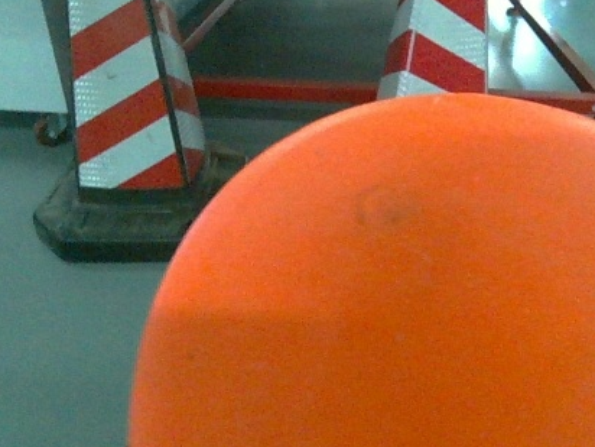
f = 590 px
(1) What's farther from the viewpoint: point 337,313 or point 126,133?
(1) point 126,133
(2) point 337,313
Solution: 1
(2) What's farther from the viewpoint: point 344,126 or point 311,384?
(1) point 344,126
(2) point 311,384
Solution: 1
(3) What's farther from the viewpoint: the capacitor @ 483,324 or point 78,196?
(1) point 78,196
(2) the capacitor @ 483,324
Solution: 1
